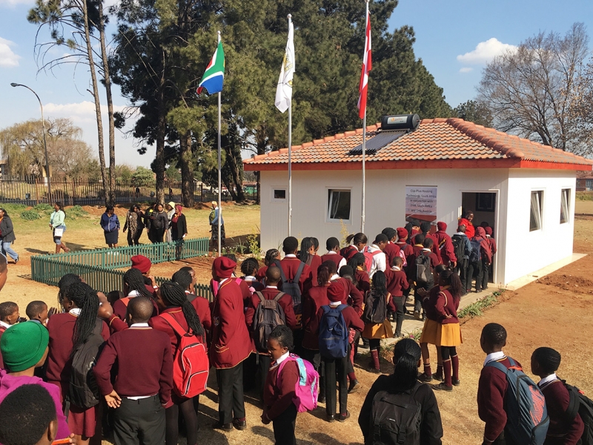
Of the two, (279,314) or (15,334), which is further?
(279,314)

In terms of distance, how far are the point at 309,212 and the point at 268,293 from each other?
9474mm

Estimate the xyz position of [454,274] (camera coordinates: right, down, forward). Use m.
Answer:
(1.91, 0.63, 5.71)

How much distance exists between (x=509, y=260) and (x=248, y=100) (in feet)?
67.6

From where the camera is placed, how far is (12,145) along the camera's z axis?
162ft

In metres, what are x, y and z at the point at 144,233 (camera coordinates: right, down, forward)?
(-6.89, 0.49, 21.72)

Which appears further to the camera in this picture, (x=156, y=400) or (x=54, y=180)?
(x=54, y=180)

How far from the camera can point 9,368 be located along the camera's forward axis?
10.2ft

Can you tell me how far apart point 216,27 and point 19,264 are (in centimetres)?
1966

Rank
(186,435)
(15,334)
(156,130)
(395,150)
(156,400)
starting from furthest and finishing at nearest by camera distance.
1. (156,130)
2. (395,150)
3. (186,435)
4. (156,400)
5. (15,334)

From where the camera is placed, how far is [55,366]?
12.2 ft

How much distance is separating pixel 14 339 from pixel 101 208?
29265mm

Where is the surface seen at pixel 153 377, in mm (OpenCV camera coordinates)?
(-1073, 1157, 3576)

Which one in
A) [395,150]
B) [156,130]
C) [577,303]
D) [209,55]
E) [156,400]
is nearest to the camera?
[156,400]

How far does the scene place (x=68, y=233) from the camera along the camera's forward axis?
22.0 m

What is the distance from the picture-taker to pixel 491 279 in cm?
1171

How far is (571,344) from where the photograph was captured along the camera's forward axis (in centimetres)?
774

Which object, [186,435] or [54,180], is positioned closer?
[186,435]

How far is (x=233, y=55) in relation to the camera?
91.3ft

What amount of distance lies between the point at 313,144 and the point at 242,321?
1211 centimetres

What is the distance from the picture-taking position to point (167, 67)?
3115 centimetres

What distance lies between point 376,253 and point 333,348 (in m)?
3.25

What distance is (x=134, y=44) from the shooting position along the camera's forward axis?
3118cm
